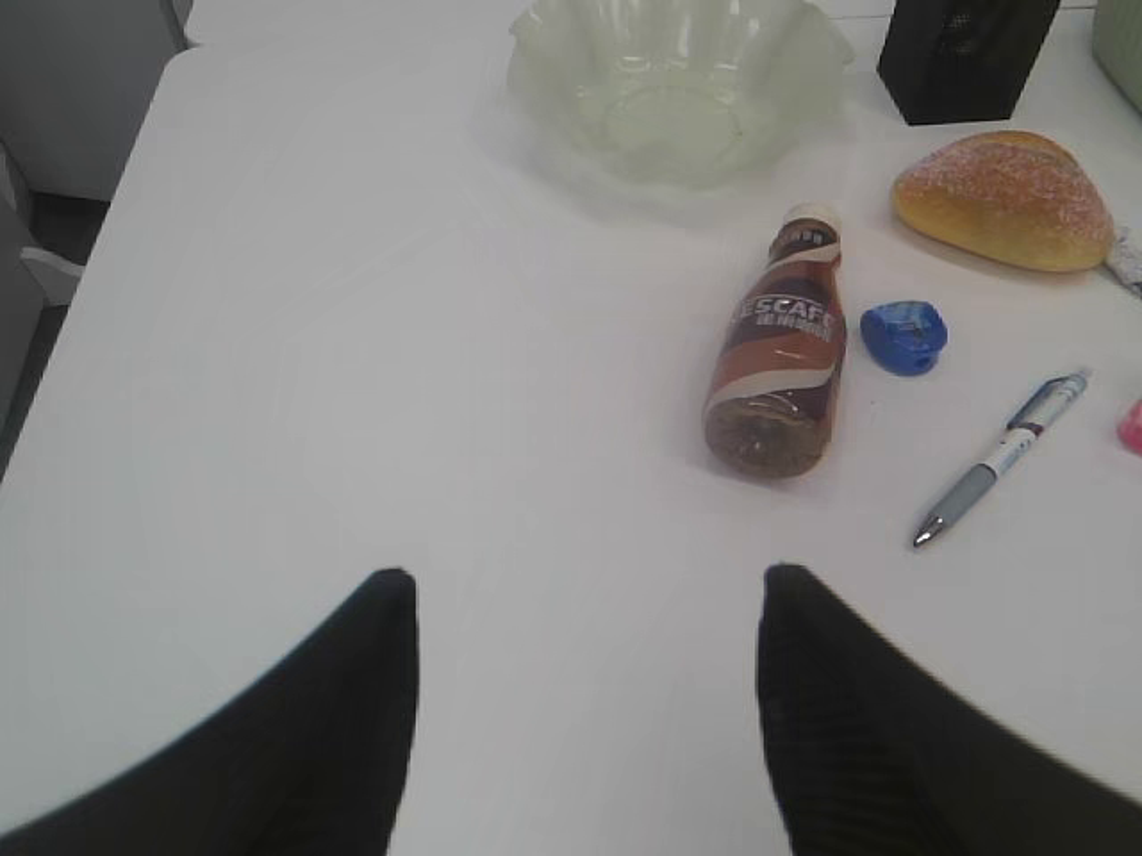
distance from camera to the bottle @ column 777, row 348? I need it in centimeters. Round it. Answer: Roughly 39 centimeters.
Teleop here, how wide is the bottle @ column 777, row 348 so I can set the jaws? I need it in centimeters. Round it. Answer: That'd be about 5 centimeters.
